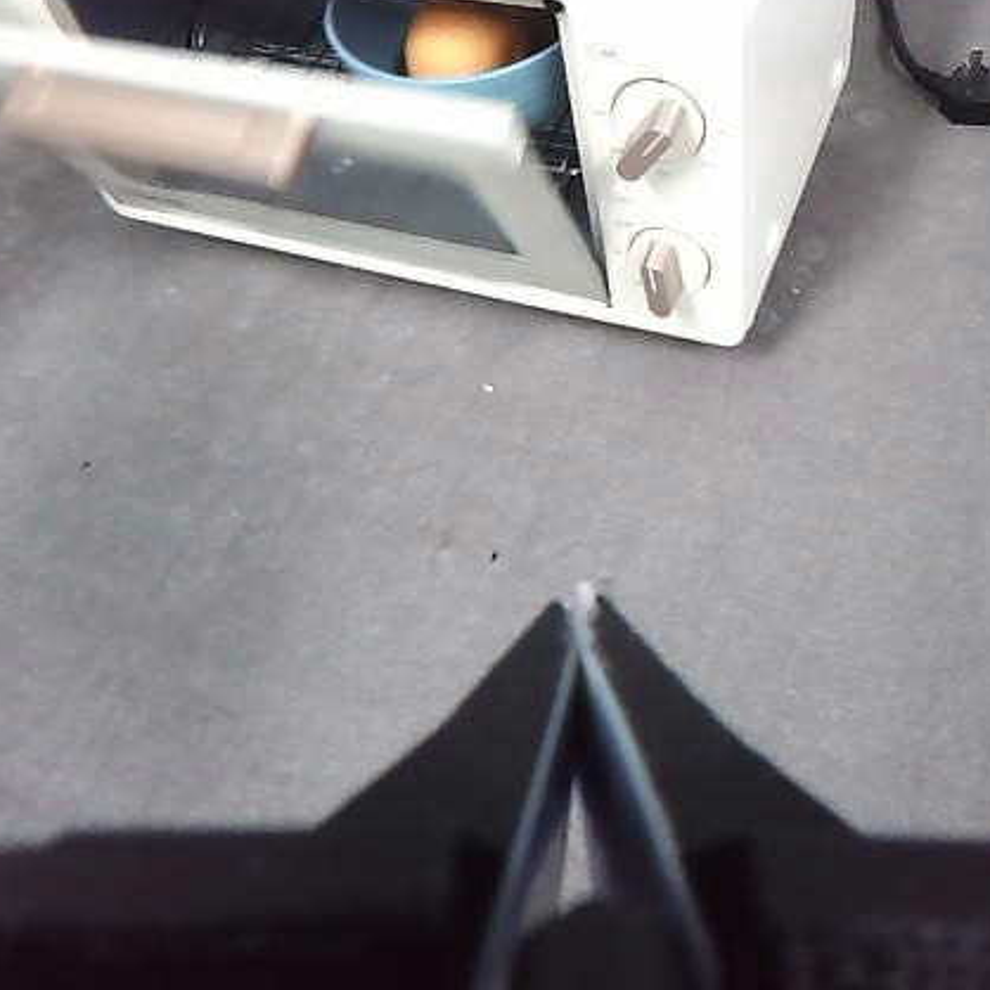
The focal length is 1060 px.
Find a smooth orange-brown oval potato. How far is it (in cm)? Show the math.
Location: (460, 36)
Edge pixels: (408, 37), (529, 37)
Apparent size = 529 - 408 = 121 px
Physical size ≈ 5.0 cm
Depth = focal length · physical size / apparent size = 1060 · 5.0 / 121 = 43.8 cm
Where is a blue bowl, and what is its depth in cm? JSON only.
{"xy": [365, 24], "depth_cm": 46.8}
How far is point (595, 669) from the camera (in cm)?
10.9
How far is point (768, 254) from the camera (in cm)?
49.5
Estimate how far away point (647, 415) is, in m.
0.508
